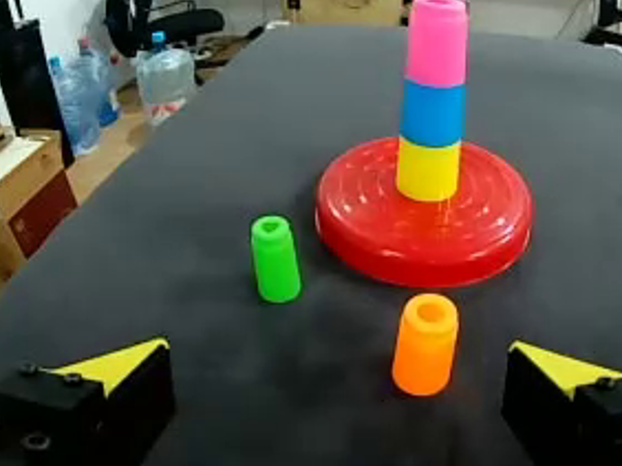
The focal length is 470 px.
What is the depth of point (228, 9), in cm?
285.1
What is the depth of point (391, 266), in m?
0.304
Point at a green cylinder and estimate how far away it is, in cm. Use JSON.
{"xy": [274, 255], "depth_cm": 27.5}
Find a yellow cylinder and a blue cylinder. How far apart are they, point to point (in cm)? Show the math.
Yellow cylinder: at (426, 171), depth ≈ 33.3 cm
Blue cylinder: at (431, 118), depth ≈ 31.3 cm
Offset in the image plane ≈ 3.6 cm
Depth offset = 33.3 - 31.3 = 2.0 cm
Distance = sqrt(offset in the image plane^2 + depth offset^2) = sqrt(3.6^2 + 2.0^2) = 4.1 cm
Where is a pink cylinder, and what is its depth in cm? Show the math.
Pixel: (437, 45)
Opposite edges: (409, 41), (466, 41)
Size in the image = 466 - 409 = 57 px
True size ≈ 3.8 cm
Depth = focal length * true size / size in the image = 470 * 3.8 / 57 = 31.3 cm
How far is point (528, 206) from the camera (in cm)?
34.1
